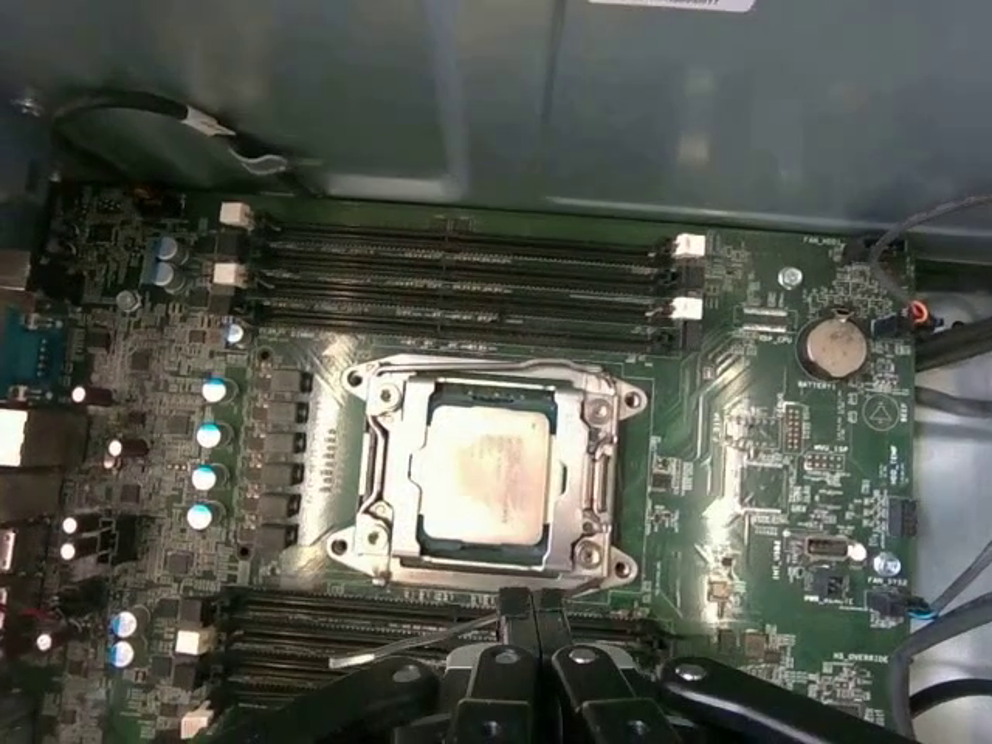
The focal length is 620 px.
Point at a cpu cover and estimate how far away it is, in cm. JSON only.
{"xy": [391, 467], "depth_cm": 20.0}
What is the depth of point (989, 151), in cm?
15.5
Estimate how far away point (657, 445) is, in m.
0.21
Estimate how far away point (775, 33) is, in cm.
11.8
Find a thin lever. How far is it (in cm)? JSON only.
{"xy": [416, 639], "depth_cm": 19.3}
